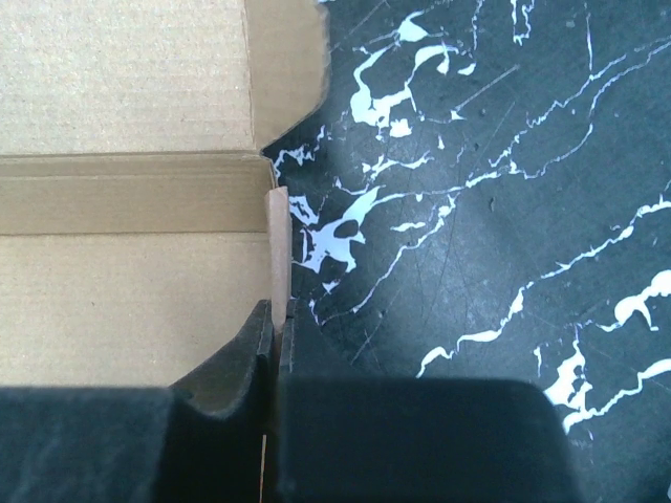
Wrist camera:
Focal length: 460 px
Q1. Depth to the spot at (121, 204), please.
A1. approximately 16.2 cm

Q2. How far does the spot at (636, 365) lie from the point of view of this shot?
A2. approximately 17.3 cm

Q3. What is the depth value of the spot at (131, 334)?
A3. approximately 18.0 cm

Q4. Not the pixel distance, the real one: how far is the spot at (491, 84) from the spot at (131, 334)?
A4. approximately 16.8 cm

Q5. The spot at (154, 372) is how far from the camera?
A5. approximately 17.8 cm

